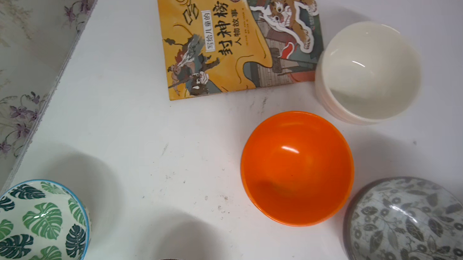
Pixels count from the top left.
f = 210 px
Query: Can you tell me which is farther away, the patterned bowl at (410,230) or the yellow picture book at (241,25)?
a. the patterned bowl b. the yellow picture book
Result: b.
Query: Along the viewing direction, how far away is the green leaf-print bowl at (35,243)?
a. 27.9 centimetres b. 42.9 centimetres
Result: a.
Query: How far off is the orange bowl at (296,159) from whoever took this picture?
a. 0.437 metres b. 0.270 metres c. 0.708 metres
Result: b.
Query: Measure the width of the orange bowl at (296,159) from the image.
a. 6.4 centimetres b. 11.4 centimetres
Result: b.
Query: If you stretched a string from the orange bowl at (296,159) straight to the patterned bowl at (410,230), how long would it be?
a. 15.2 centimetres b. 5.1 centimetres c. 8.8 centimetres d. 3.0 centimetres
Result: a.
